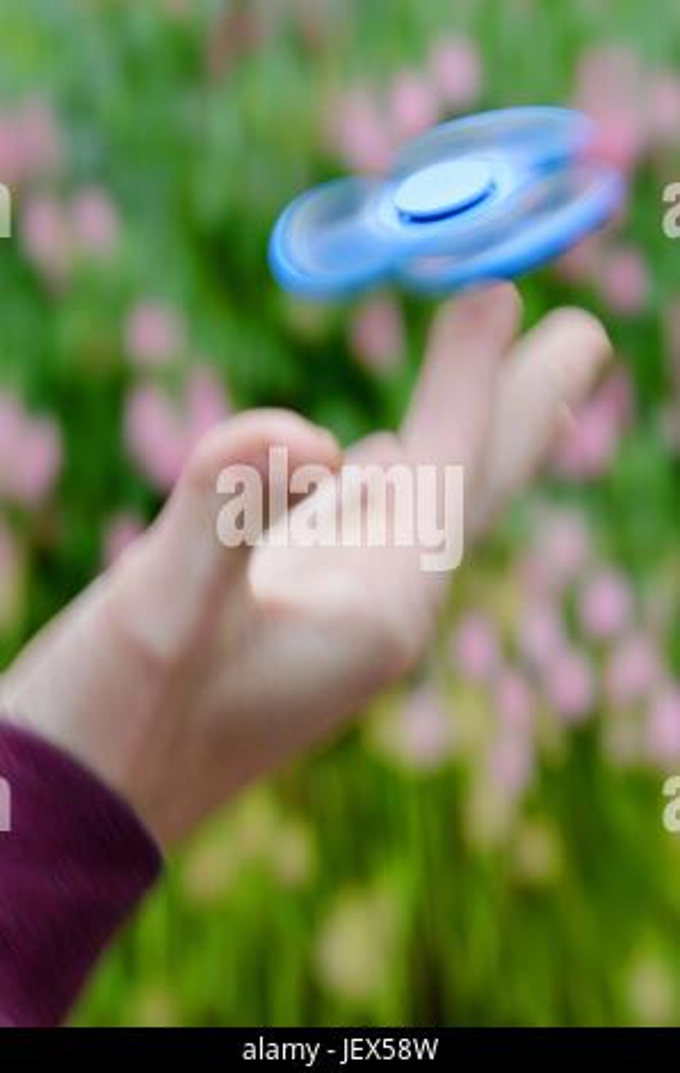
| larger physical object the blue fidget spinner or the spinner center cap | The blue fidget spinner. |
